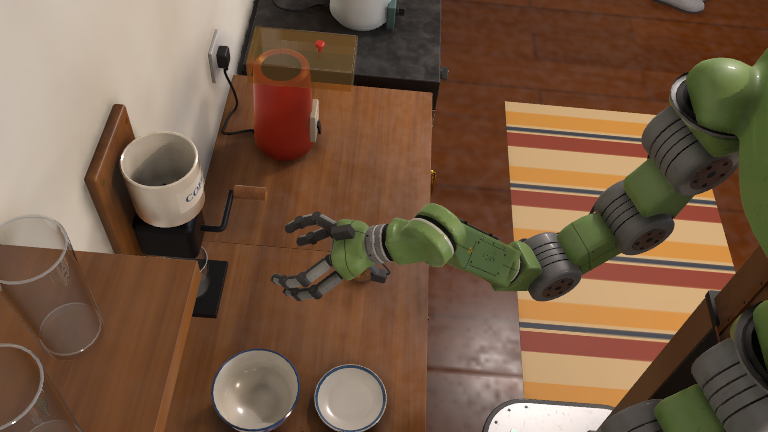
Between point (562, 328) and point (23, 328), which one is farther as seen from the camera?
point (562, 328)

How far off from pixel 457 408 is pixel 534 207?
861 millimetres

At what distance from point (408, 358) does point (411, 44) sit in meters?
0.901

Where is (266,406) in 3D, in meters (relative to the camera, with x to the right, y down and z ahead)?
(-0.209, 0.339, 1.285)

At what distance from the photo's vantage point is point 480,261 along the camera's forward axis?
112.6cm

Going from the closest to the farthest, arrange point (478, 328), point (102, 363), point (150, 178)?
point (102, 363)
point (150, 178)
point (478, 328)

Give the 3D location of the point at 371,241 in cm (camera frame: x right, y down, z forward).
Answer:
(-1.9, 3.8, 108.6)

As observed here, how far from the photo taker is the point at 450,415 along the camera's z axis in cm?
220.4

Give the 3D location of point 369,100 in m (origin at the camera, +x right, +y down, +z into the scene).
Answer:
(-0.036, -0.283, 1.771)

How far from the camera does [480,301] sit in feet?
8.043

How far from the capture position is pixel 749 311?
0.837 metres

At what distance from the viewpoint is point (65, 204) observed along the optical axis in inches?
34.29

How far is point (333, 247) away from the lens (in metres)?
1.104

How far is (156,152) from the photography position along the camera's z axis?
103.6 centimetres

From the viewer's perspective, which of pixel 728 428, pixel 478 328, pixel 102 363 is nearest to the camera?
pixel 102 363

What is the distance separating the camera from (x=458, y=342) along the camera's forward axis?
7.721 feet

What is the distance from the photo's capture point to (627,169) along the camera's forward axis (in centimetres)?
285.6

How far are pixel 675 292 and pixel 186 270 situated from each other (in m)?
2.196

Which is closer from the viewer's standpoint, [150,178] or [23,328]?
[23,328]

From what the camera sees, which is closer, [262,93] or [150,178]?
[150,178]

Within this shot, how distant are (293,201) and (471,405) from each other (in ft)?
3.328

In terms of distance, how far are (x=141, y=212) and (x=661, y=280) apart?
2.042 metres

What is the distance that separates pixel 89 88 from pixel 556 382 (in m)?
1.793
